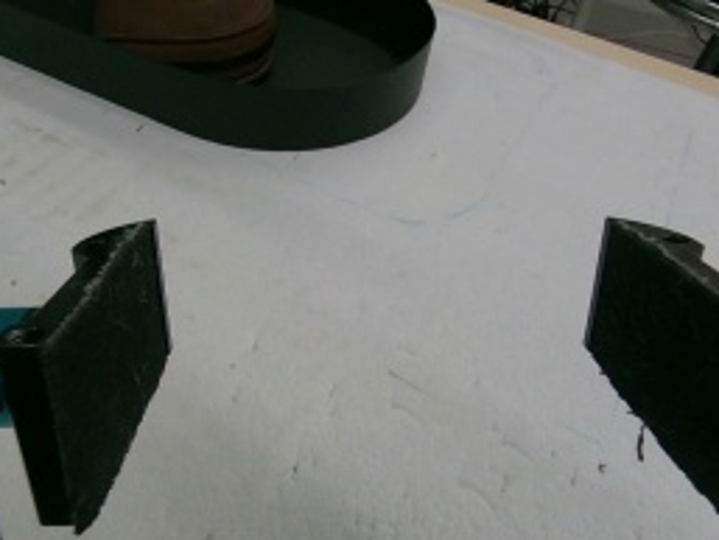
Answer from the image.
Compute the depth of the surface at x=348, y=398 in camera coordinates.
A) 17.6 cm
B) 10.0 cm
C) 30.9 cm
A

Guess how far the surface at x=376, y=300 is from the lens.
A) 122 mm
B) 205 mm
B

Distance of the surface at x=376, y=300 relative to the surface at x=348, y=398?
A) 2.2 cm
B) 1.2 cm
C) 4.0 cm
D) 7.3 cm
C

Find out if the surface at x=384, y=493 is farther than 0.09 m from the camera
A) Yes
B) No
A

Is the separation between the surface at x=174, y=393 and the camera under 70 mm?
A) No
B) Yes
A

